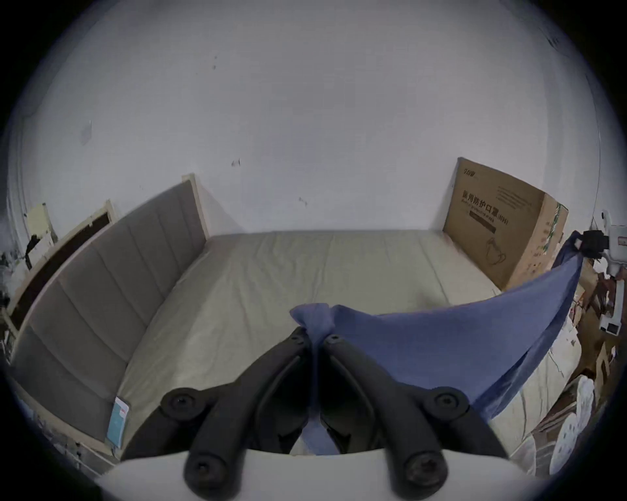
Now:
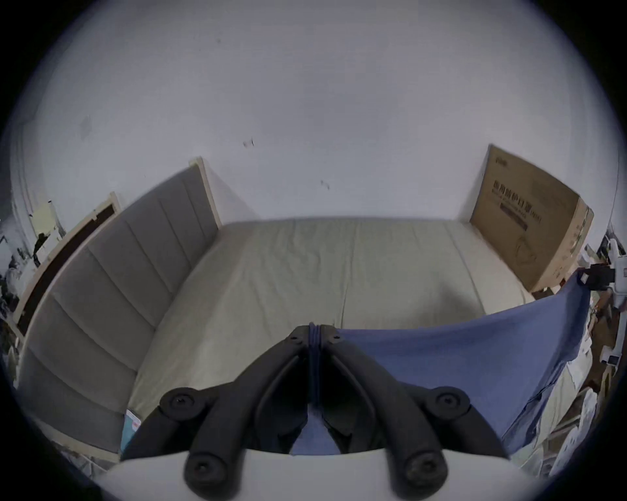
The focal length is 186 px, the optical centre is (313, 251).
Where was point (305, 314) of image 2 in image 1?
[282, 314]
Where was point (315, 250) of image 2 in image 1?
[293, 259]
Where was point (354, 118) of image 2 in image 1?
[329, 140]
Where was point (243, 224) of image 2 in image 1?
[229, 237]
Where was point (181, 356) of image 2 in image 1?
[169, 348]
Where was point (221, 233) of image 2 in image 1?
[209, 244]
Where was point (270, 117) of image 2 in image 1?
[255, 140]
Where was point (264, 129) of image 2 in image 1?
[249, 150]
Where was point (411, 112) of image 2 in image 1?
[381, 132]
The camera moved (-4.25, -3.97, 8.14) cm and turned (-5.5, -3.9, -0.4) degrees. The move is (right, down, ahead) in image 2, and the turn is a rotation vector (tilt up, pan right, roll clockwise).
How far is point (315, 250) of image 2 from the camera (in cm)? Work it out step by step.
In image 1: (293, 259)
Lens distortion: small
With the camera's turn undone = (293, 259) rotated by (5.5, 3.9, 0.4) degrees = (306, 241)
Parallax in x = 306 − 315 = -9 px, too small to triangulate
Estimated depth ≈ 70.9 cm
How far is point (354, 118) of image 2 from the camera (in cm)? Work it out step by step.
In image 1: (329, 140)
Lens distortion: too large to triangulate
Estimated depth ≈ 62.9 cm
